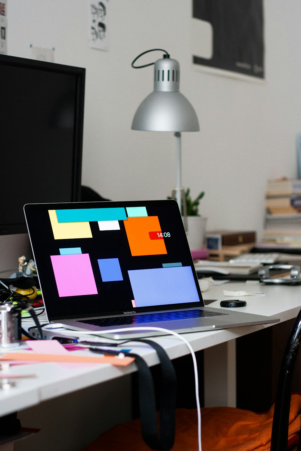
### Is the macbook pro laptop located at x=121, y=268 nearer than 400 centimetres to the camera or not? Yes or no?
Yes.

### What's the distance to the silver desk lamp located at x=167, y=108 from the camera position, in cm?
195.4 centimetres.

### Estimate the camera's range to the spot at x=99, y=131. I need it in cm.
228.5 centimetres.

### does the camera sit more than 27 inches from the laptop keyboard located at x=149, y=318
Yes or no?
Yes.

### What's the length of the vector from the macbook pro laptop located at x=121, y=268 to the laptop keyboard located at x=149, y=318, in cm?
12.7 centimetres.

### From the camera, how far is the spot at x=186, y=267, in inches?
64.1 inches.

